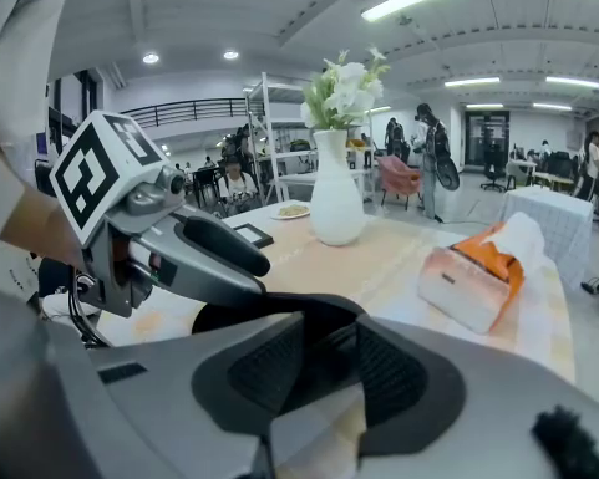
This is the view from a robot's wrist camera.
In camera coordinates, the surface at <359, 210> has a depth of thirty-two centimetres.
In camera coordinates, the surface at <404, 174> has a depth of two hundred fifty-six centimetres.
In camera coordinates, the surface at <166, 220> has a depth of fifteen centimetres.
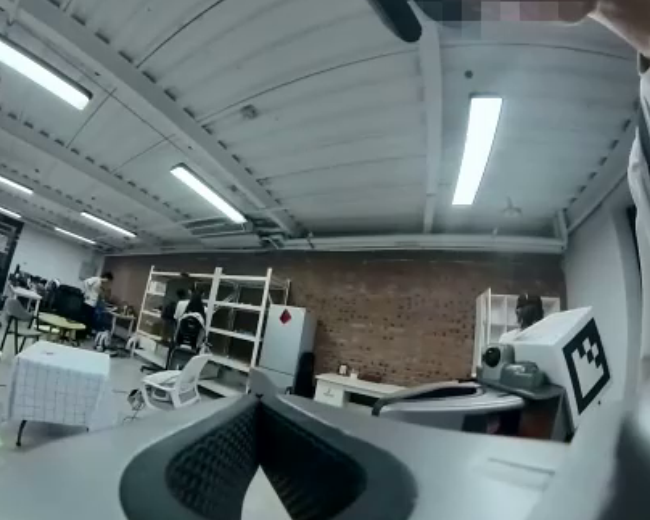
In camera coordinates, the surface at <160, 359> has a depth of three hundred twenty-two centimetres.
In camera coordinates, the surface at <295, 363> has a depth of two hundred seventy-eight centimetres.
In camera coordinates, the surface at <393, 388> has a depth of two hundred seventy-five centimetres.
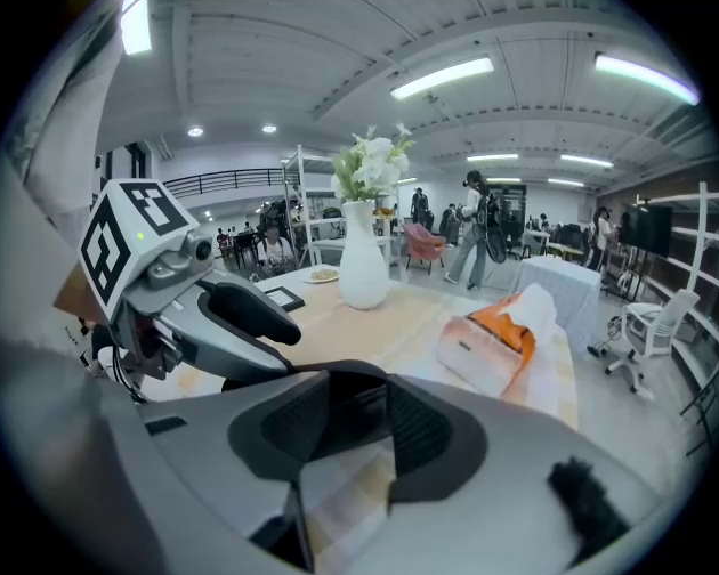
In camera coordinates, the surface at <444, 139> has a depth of two hundred seventy-five centimetres.
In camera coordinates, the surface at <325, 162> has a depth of two hundred centimetres.
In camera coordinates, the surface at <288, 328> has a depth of seventeen centimetres.
